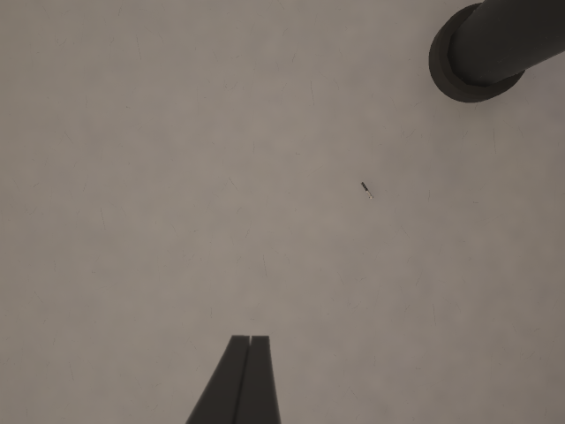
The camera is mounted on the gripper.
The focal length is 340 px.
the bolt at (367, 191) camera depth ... 14.3in
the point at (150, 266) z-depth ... 15.5in
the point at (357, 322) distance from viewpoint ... 15.1in
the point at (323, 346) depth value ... 15.3in
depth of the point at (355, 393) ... 15.4in
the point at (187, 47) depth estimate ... 14.4in
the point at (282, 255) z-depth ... 15.0in
